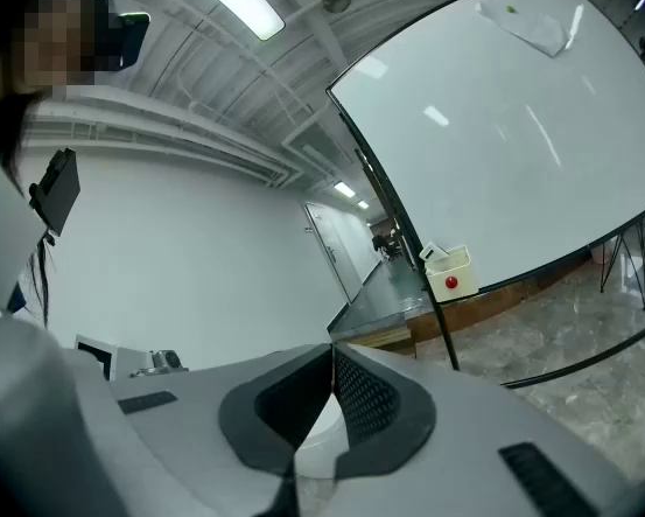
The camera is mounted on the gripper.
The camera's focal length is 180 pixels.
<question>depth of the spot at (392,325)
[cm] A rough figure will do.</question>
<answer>178 centimeters</answer>
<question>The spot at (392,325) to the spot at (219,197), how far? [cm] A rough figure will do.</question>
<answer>230 centimeters</answer>
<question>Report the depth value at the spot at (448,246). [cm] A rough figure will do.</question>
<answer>46 centimeters</answer>
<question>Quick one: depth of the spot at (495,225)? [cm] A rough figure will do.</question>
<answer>36 centimeters</answer>
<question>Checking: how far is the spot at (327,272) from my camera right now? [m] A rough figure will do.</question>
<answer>2.87 meters</answer>
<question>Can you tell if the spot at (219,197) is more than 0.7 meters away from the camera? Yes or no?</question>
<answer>yes</answer>
